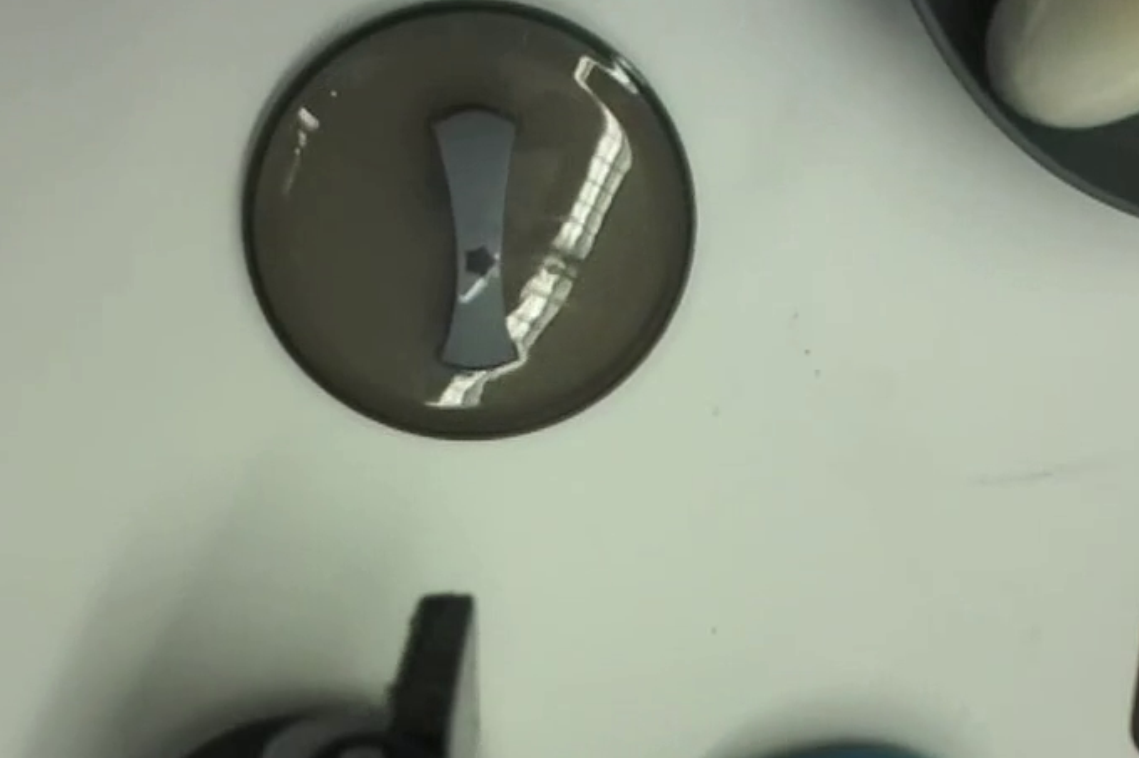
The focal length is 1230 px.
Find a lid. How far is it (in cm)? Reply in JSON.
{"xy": [376, 251], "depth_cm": 30.7}
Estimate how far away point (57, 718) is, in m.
0.370
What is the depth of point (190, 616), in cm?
35.6
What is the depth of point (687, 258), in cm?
32.1
